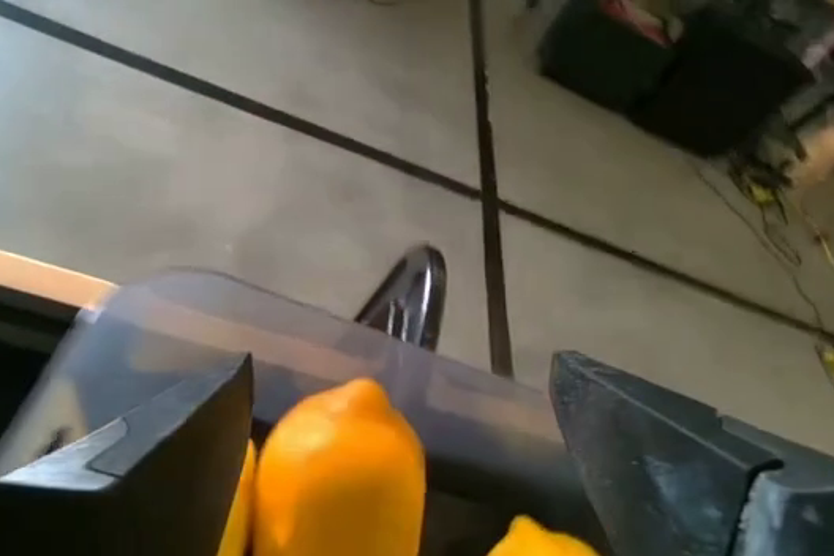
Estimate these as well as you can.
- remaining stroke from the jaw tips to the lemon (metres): 0.007
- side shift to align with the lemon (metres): left by 0.016
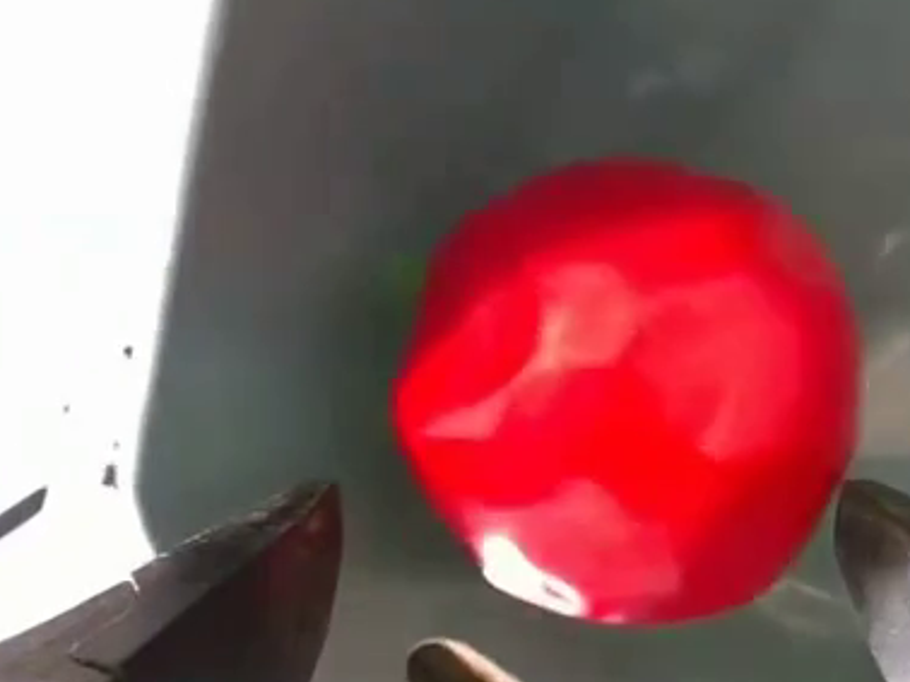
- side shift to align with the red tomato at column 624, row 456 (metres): right by 0.001
